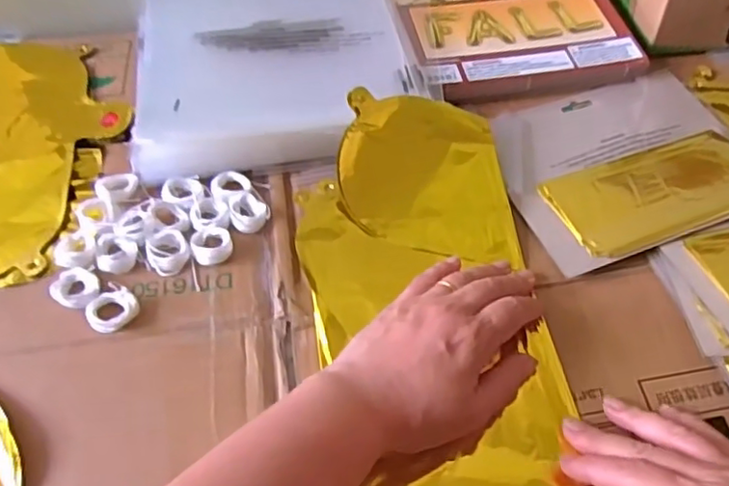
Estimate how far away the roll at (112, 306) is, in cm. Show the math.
Opposite edges: (90, 327), (133, 294)
True size ≈ 3.4 cm
Size in the image = √((133 − 90)² + (327 − 294)²) = 54 px
Focal length ≈ 630 px
Distance = focal length × true size / size in the image = 630 × 3.4 / 54 = 39.7 cm
